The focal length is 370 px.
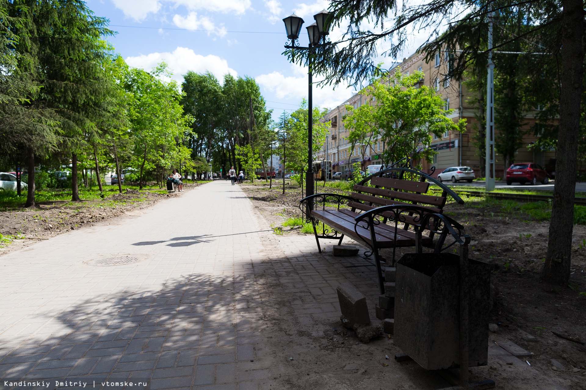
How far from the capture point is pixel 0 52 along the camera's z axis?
27.2ft

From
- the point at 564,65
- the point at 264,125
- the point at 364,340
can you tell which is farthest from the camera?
the point at 264,125

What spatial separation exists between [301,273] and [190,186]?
31362 mm

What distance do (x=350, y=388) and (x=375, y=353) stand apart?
0.49 m

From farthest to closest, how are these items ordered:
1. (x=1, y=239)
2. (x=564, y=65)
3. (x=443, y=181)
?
(x=443, y=181) → (x=1, y=239) → (x=564, y=65)

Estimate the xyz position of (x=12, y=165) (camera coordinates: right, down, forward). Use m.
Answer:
(-11.04, -1.17, 14.59)

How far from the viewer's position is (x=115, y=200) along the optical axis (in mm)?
16625

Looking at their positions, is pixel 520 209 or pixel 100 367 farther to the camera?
pixel 520 209

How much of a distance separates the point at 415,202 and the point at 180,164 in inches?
1242

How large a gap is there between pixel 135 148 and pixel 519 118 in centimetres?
3235

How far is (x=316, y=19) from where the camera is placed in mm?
8023

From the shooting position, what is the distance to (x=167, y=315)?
3.45m

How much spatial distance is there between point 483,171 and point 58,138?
35.1 metres

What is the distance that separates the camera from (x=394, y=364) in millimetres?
2518

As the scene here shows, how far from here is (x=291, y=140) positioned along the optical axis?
19.4 m

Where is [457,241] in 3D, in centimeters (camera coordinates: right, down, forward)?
(99, 28, 222)

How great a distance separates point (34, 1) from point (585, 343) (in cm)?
1452

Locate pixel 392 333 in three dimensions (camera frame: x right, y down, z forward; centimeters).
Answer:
(78, 109, 292)

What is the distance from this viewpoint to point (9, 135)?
9.78 metres

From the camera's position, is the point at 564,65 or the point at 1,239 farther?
the point at 1,239

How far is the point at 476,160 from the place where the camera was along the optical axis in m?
37.8

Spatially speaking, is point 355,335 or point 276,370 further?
point 355,335

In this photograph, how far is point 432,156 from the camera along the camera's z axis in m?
15.0
